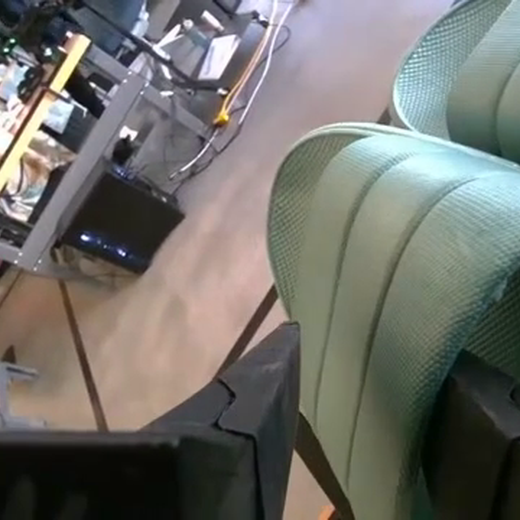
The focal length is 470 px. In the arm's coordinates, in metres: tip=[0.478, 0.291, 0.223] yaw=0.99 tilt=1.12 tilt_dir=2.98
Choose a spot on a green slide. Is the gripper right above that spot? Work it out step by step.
Green slide: at (422, 289)
Spot straight below the gripper: (353, 345)
Gap right in the image ~ 0.024 m
Gap up in the image ~ 0.001 m
Image right, in the arm's axes = (cos(yaw), sin(yaw)) = (cos(0.99), sin(0.99)) = (0.549, 0.836)
Image up, in the arm's axes = (-sin(yaw), cos(yaw)) = (-0.836, 0.549)
Move = gap right * image right + gap up * image up = 0.024 * (0.549, 0.836) + 0.001 * (-0.836, 0.549) = (0.012, 0.021) m
New position = tip + move = (0.478, 0.291) + (0.012, 0.021) = (0.490, 0.312) m
Distance to move = sqrt(0.012**2 + 0.021**2) = 0.024 m
Lined up (within 0.02 m)? 0.024 >= 0.02, so no
